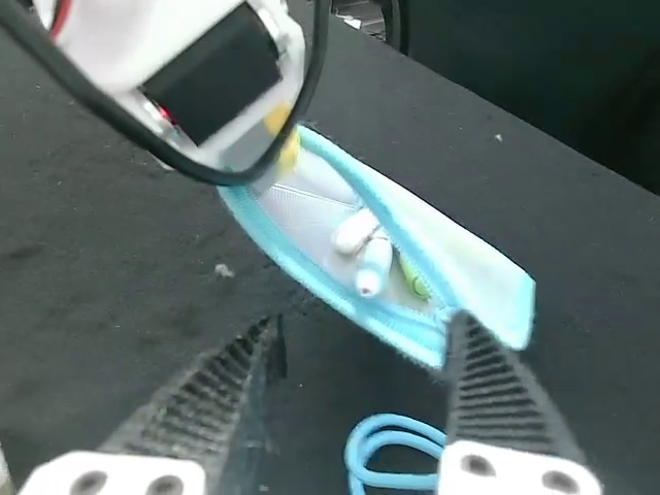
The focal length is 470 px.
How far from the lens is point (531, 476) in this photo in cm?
7.3

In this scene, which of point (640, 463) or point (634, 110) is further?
point (634, 110)

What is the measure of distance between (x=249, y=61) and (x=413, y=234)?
0.074m

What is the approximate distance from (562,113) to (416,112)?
0.295 metres

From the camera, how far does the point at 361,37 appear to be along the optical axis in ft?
1.670

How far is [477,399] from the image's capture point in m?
0.090

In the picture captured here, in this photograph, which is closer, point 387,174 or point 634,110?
point 387,174

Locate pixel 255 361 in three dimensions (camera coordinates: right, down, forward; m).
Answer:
(-0.015, 0.026, 0.104)

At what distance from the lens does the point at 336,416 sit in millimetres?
241

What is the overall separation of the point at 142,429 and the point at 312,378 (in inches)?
6.94

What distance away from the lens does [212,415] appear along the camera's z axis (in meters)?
0.088

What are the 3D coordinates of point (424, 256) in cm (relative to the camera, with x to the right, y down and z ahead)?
(3.3, 0.4, 15.2)

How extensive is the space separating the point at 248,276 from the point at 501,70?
1.652ft

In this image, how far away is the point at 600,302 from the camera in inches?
12.10

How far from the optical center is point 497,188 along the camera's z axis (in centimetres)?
37.0

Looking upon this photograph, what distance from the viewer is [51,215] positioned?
306 millimetres

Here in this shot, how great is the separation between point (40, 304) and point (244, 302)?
0.113m

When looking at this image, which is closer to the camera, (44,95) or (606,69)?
(44,95)

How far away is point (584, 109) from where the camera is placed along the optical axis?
592 millimetres

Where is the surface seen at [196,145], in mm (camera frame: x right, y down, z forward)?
(-33, -25, 122)

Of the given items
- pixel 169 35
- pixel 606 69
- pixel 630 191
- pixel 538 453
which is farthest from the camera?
pixel 606 69

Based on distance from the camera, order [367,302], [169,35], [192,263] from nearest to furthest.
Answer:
[169,35], [367,302], [192,263]

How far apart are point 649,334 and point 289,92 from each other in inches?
11.33
